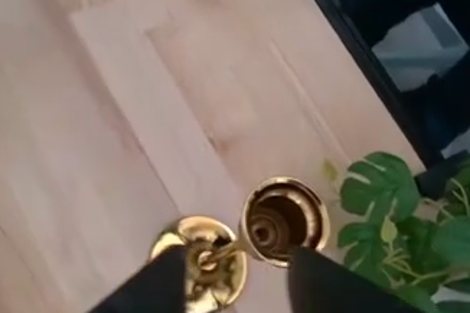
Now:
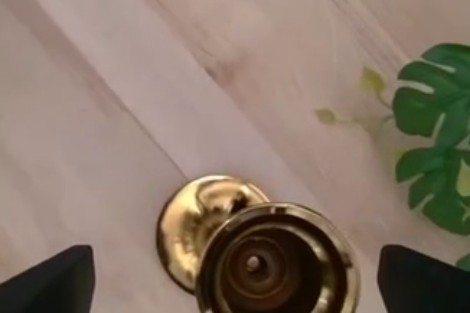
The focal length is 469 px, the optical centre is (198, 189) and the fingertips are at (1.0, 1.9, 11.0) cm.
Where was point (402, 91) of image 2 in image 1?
[349, 180]
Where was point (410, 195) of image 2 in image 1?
[346, 258]
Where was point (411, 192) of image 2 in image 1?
[347, 256]
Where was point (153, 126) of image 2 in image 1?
[162, 170]
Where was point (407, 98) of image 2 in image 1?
[351, 186]
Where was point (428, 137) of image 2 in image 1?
[362, 216]
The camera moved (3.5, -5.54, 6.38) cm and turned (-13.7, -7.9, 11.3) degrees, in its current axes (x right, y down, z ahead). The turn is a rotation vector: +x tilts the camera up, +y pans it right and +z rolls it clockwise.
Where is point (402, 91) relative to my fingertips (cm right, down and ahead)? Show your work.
Same point in image 1: (349, 180)
Lens distortion: small
Corrected for the turn = (349, 180) rotated by (13.7, 7.9, -11.3) degrees = (415, 22)
Disparity in y = 22 - 91 = -69 px
Pixels from centre = 22 - 189 = -167 px
Depth = (focal length · move down - pixels from centre · move ahead) / disparity = (469 · (-5.54) - (-167) · 6.38) / (-69) = (-2598.26 - (-1065.46)) / (-69) = -1532.8 / (-69) = 22.2 cm
Right of the camera ≈ 9.8 cm
Down from the camera ≈ -4.7 cm
From the fingertips = (right, down, depth) - fingertips = (9.8, -4.7, 22.2) - (1.0, 1.9, 11.0) = (8.8, -6.6, 11.2) cm
Between the fingers? no
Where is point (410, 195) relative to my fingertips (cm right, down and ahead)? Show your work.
Same point in image 1: (346, 258)
Lens distortion: small
Corrected for the turn = (346, 258) rotated by (13.7, 7.9, -11.3) degrees = (421, 108)
Disparity in y = 108 - 195 = -87 px
Pixels from centre = 108 - 189 = -81 px
Depth = (focal length · move down - pixels from centre · move ahead) / disparity = (469 · (-5.54) - (-81) · 6.38) / (-87) = (-2598.26 - (-516.78)) / (-87) = -2081.48 / (-87) = 23.9 cm
Right of the camera = (x - centre x) · depth / focal length = (410 - 198) · 23.9 / 469 = 10.8 cm
Down from the camera = (y - centre y) · depth / focal length = (195 - 189) · 23.9 / 469 = 0.3 cm
From the fingertips = (right, down, depth) - fingertips = (10.8, 0.3, 23.9) - (1.0, 1.9, 11.0) = (9.8, -1.6, 12.9) cm
Between the fingers? no
